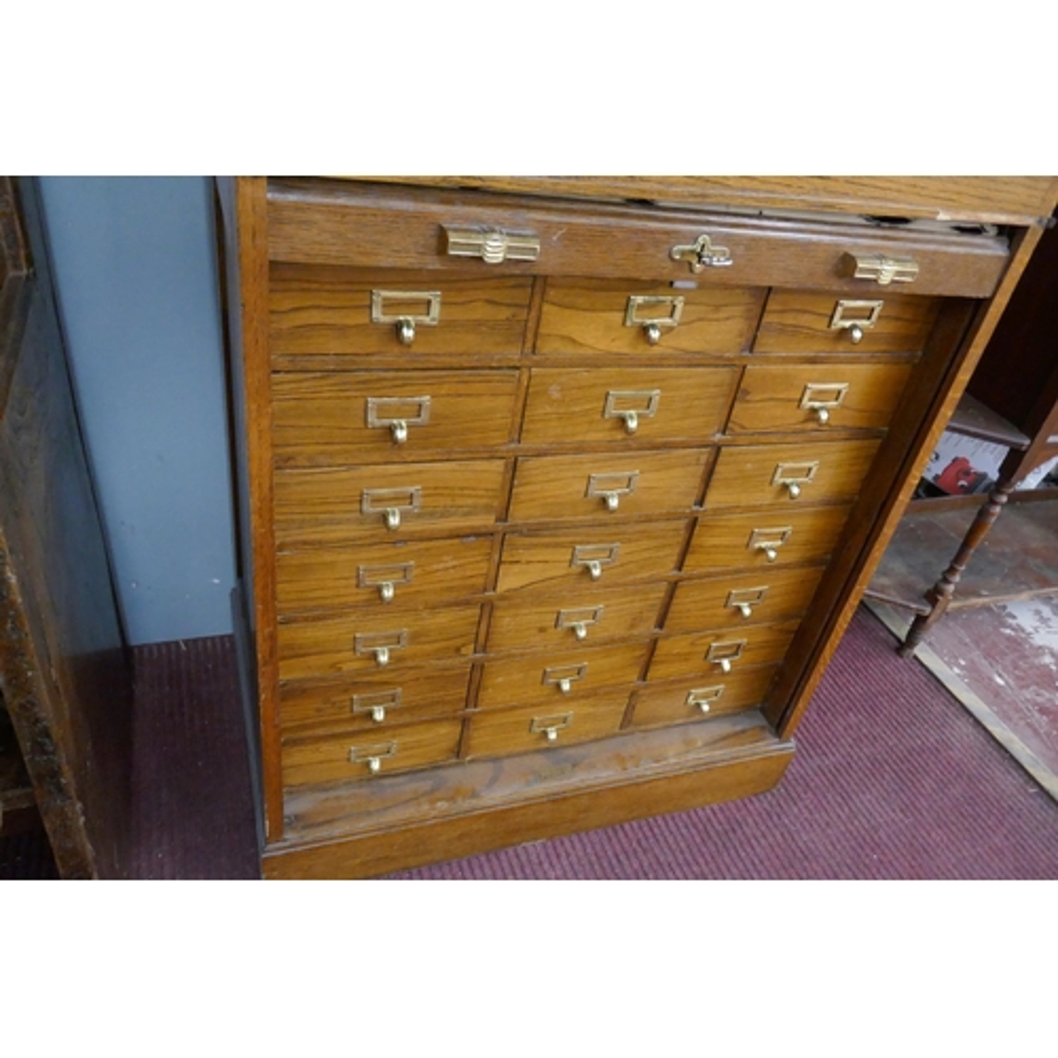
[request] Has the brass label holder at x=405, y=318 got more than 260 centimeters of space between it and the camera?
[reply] No.
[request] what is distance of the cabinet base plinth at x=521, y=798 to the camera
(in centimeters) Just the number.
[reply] 191.7
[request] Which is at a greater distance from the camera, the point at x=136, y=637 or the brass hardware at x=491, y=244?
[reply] point at x=136, y=637
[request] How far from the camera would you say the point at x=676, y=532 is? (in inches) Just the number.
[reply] 68.2
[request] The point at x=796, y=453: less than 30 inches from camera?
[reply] No.
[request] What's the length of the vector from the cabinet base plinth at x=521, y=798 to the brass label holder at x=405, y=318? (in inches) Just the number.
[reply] 32.1
